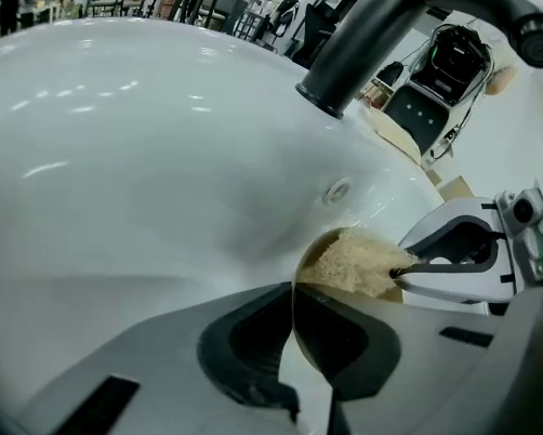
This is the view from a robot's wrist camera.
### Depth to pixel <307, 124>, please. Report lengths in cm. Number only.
9.0

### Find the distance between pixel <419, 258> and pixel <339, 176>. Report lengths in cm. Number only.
9.8

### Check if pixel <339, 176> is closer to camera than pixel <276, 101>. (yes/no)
no

